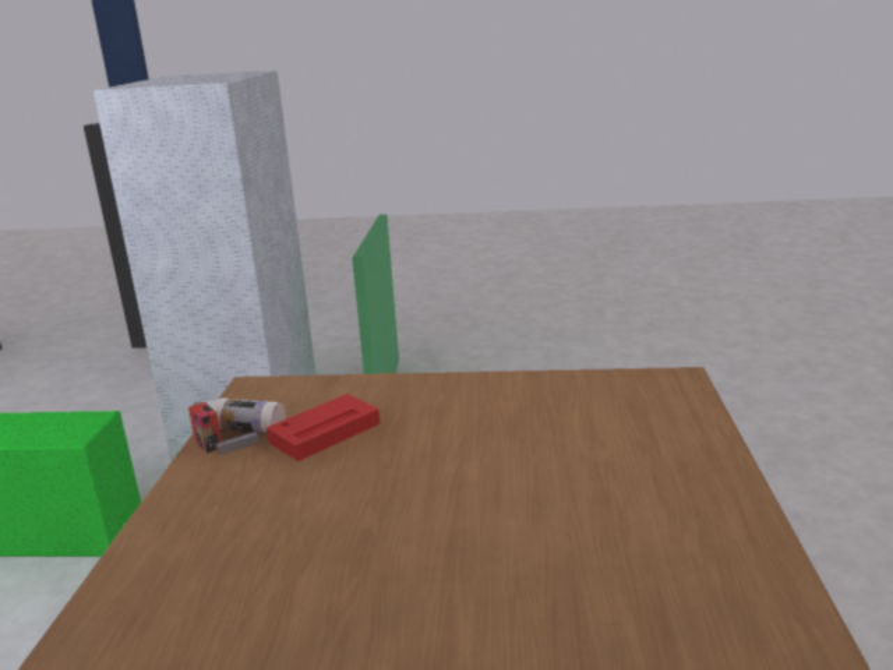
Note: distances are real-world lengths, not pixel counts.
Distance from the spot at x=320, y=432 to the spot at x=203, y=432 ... 15 cm
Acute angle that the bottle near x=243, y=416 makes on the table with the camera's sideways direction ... 14 degrees
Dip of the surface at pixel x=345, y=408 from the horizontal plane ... 4 degrees
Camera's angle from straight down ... 68 degrees
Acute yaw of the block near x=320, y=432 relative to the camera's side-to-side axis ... 43 degrees
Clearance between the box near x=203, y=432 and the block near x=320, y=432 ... 6 cm
